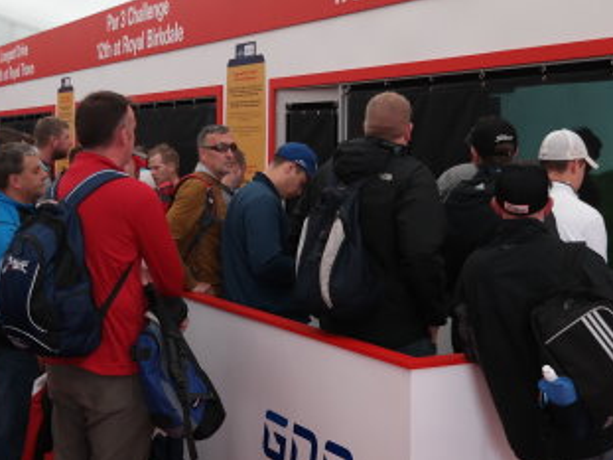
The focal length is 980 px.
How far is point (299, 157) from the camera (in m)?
4.53
